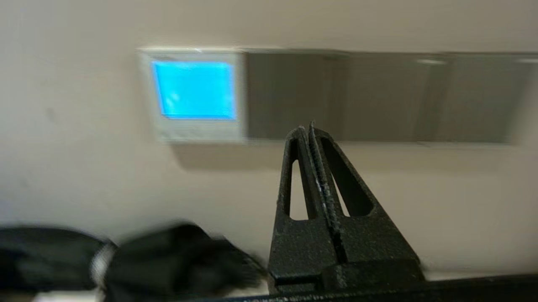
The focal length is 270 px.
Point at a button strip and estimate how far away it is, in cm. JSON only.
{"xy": [198, 130], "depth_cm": 25.3}
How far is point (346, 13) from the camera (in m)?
0.223
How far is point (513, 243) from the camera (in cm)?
33.0
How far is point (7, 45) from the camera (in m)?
0.245
